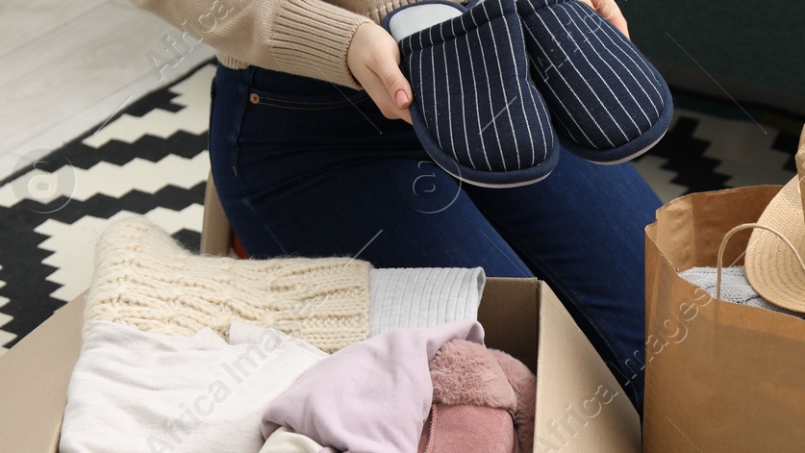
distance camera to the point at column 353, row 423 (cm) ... 190.7
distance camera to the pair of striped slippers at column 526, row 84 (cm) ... 204.4
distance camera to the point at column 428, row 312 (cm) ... 208.1
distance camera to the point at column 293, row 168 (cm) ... 223.4
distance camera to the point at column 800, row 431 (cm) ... 195.6
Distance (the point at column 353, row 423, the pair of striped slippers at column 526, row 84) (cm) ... 37.6
